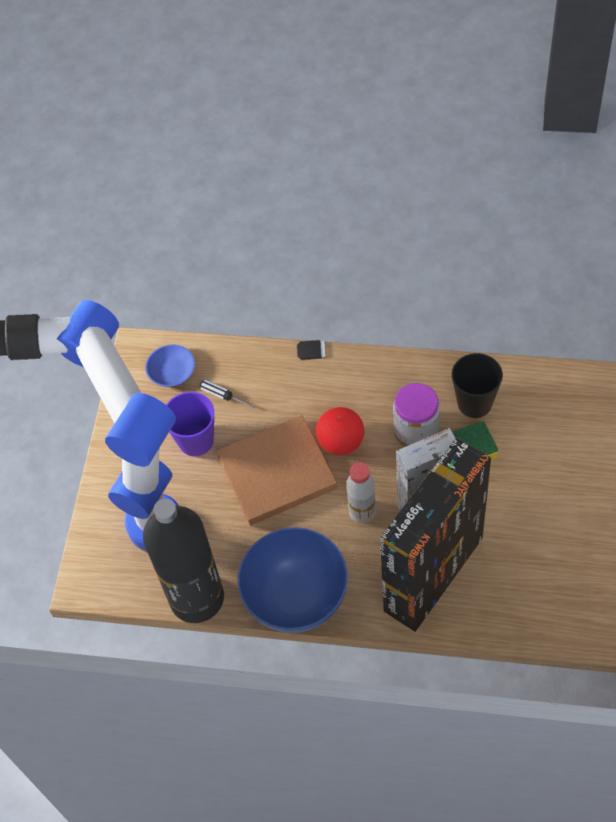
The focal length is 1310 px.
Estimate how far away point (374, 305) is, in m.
3.345
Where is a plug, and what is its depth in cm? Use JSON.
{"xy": [310, 350], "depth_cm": 227.6}
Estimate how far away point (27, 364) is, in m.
3.325
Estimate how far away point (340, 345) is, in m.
2.286
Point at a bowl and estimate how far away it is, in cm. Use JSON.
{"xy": [293, 579], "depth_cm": 206.2}
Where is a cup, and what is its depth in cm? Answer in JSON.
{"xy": [192, 423], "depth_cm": 221.2}
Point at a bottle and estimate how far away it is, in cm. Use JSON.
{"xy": [361, 494], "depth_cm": 202.3}
